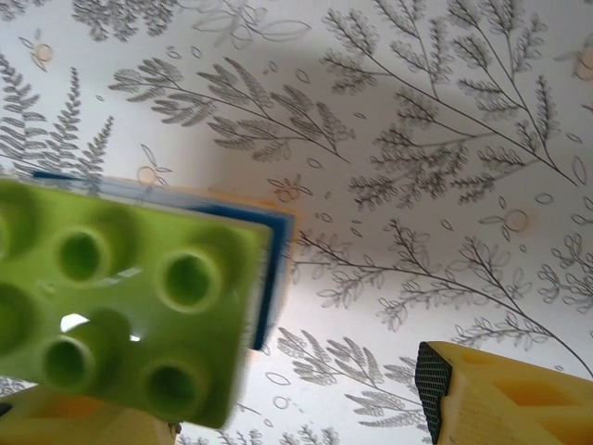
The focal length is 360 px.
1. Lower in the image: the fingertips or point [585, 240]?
the fingertips
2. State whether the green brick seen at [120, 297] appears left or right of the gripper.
left
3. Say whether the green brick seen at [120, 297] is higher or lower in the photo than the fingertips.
higher
